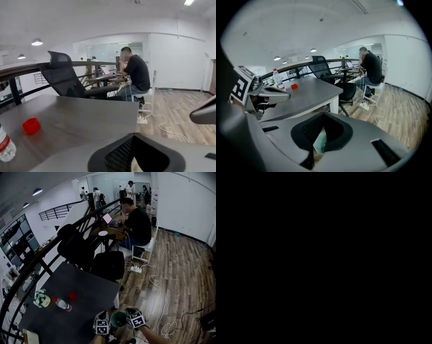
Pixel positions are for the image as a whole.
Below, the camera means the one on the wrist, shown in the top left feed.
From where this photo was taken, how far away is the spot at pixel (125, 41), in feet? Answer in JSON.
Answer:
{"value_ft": 13.2}
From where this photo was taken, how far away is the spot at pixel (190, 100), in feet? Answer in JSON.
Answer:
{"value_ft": 4.9}
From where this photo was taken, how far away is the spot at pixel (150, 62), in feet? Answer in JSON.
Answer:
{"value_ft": 8.6}
